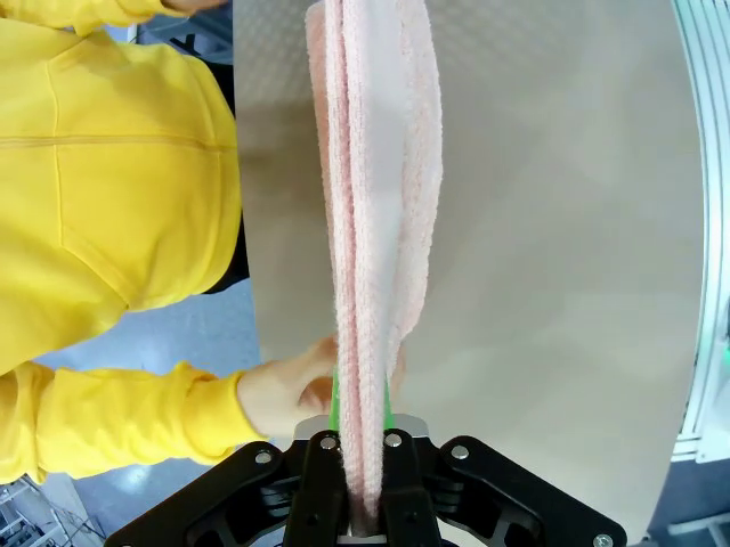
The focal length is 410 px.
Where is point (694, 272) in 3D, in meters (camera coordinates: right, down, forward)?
(0.399, -0.008, 0.389)

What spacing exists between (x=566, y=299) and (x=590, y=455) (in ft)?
0.745

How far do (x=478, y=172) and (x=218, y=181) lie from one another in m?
0.332

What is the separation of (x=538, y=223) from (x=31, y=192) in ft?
1.715

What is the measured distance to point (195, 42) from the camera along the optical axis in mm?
1223

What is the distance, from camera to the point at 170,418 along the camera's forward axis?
0.317 meters

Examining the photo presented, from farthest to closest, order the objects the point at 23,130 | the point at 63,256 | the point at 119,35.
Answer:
the point at 119,35 > the point at 63,256 > the point at 23,130

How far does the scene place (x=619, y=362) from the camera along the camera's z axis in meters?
0.437

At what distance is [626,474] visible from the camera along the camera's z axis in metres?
0.456

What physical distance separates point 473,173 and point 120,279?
1.344 feet

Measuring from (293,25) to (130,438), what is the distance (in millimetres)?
519

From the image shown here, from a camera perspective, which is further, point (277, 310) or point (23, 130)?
point (277, 310)

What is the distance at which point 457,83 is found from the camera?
432 millimetres

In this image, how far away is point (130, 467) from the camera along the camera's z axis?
2050mm

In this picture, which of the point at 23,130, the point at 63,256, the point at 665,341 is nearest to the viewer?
the point at 23,130

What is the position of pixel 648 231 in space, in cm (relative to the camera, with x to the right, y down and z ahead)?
(33.0, -5.6, 40.0)

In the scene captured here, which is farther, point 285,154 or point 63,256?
point 285,154

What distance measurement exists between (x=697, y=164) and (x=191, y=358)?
1.885 metres

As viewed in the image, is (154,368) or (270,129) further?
(154,368)

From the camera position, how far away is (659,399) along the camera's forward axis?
42.7cm

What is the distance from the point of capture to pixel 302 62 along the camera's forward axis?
0.477 metres

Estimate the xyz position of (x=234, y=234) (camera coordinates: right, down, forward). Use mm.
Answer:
(-191, -67, 587)

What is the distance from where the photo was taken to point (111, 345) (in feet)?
6.324
